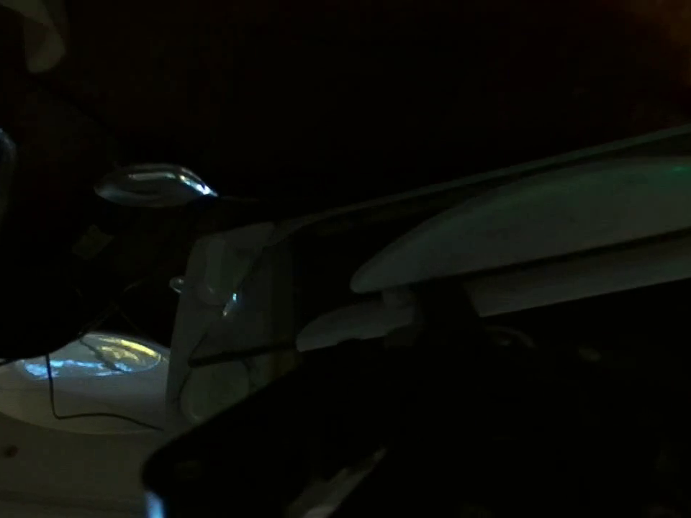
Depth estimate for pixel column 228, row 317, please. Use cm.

Approx. 30.5 centimetres

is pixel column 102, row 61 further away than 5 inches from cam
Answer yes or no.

Yes

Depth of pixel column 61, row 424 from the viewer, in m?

Approx. 0.538 metres

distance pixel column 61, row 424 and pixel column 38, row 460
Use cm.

Approx. 109.0 centimetres

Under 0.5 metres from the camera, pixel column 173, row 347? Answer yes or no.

Yes

